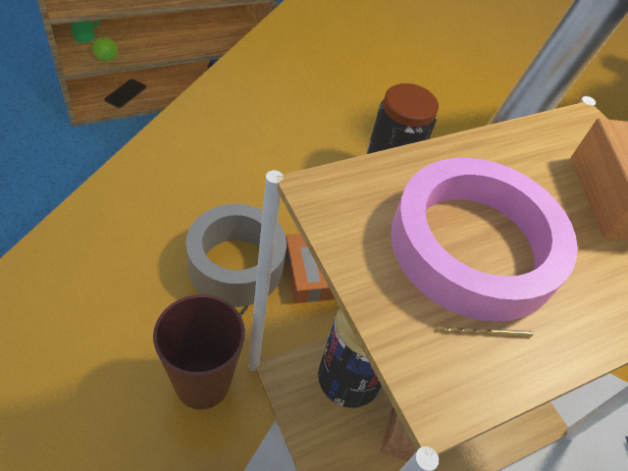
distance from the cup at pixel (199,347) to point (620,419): 17.9 in
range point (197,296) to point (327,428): 7.2 in
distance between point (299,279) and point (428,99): 10.1 in
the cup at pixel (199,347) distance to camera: 22.3 in
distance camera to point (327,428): 21.8 in
